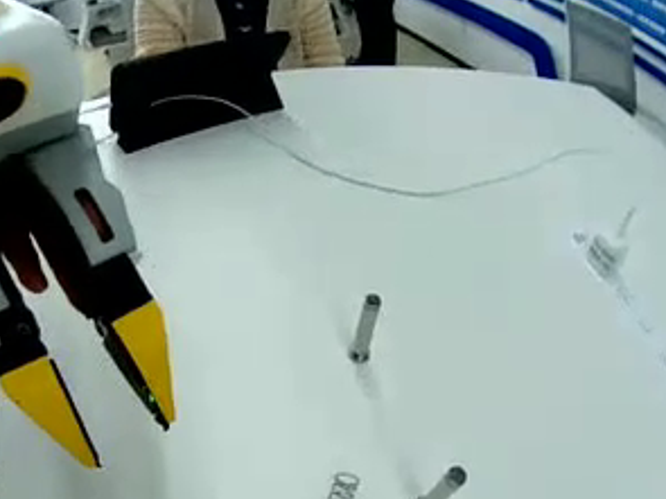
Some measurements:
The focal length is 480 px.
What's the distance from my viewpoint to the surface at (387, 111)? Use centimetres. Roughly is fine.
The surface at (387, 111) sits about 67 cm away.
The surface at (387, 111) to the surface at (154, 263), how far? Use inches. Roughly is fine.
It's about 17 in.
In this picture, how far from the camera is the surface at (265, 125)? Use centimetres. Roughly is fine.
61 cm from the camera.
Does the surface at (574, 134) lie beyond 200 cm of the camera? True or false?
false
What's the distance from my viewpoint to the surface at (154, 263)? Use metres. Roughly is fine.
About 0.40 m.
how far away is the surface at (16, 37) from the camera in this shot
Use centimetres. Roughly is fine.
The depth is 11 cm.
